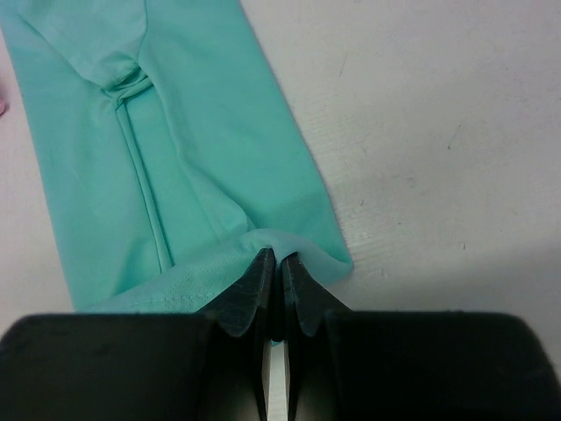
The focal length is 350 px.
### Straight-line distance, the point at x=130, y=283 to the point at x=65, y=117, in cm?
About 18.3 centimeters

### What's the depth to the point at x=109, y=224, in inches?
About 11.7 inches

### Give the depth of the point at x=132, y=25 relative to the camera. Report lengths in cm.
About 32.8 centimeters

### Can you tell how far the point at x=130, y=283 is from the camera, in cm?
About 27.8 centimeters

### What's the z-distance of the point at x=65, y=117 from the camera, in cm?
About 33.4 centimeters

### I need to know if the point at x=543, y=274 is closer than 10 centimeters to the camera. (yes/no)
No

